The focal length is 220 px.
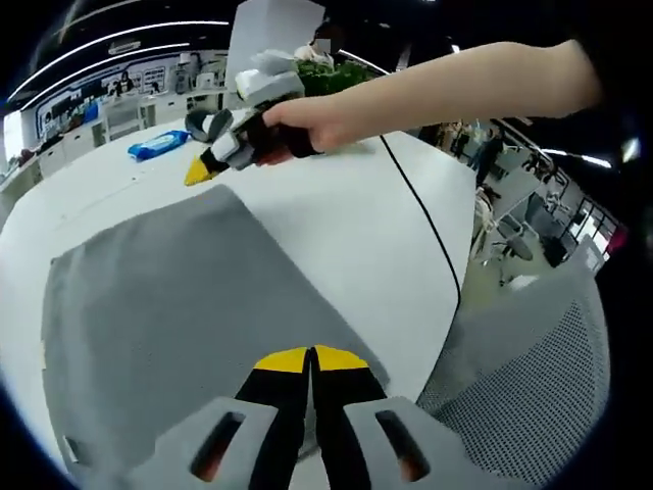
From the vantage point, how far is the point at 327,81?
1.481ft

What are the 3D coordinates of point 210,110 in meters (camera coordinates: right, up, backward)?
(-0.334, 0.425, -0.506)

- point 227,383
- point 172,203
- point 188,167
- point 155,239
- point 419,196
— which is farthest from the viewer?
point 419,196

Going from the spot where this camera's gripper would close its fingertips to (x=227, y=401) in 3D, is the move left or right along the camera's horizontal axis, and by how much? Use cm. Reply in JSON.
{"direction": "left", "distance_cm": 3.0}

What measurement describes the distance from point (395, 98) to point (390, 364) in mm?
244

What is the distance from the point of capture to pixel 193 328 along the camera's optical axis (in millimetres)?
164

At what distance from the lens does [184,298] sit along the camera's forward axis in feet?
0.598

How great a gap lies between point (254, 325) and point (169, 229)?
0.184 metres

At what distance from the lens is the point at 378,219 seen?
0.357m

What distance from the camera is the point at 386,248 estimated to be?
12.02 inches

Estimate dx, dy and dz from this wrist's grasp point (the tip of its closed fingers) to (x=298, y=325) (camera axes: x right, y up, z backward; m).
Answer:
(-0.017, -0.021, -0.069)

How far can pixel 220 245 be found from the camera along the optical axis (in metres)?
0.244

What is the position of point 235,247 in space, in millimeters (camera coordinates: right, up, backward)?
(-101, 1, -247)

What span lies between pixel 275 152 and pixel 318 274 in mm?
156

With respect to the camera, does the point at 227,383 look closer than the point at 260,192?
Yes

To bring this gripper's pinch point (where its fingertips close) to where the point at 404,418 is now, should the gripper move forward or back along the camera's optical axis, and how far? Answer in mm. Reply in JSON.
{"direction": "back", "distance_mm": 75}

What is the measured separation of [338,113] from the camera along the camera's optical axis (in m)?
0.168

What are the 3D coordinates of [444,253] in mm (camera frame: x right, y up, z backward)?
(213, -9, -322)

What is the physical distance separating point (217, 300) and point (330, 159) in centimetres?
45.6

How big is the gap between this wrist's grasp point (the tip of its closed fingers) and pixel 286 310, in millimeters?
84

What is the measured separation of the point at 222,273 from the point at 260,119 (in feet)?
0.551

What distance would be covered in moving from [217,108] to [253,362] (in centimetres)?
426.8

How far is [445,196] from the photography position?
54.6cm

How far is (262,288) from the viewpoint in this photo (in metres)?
0.215

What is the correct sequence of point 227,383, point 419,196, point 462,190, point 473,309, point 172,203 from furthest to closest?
1. point 473,309
2. point 462,190
3. point 419,196
4. point 172,203
5. point 227,383

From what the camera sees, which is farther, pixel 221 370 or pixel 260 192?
pixel 260 192

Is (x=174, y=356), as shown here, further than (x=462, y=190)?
No
